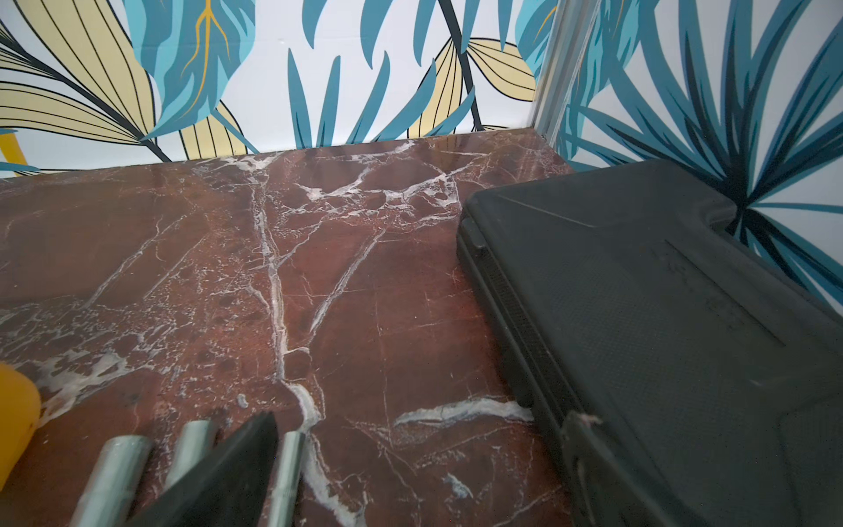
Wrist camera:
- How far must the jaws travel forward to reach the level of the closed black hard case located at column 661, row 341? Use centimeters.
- 4.9 centimeters
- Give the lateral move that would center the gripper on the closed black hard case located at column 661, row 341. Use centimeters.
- Right: 11.8 centimeters
